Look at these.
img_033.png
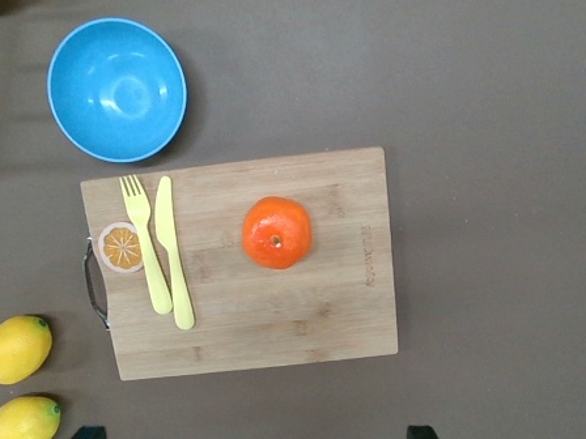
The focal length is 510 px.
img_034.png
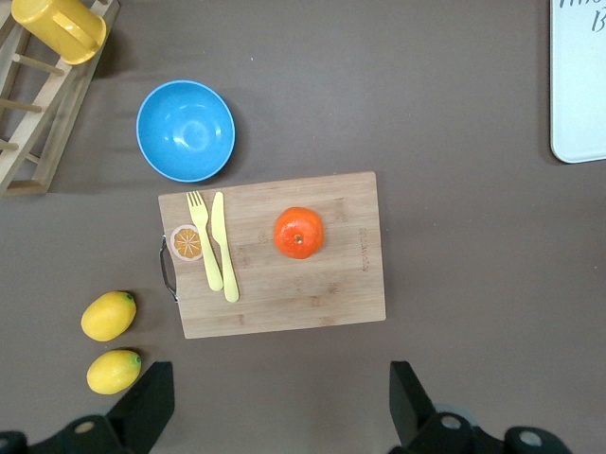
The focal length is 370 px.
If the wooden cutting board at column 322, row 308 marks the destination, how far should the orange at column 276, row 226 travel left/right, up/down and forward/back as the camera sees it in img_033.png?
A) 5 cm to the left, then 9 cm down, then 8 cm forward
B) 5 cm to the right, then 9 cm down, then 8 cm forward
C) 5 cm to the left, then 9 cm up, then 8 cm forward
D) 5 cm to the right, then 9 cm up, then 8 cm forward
B)
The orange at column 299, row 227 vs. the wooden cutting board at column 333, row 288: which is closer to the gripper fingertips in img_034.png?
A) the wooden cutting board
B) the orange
B)
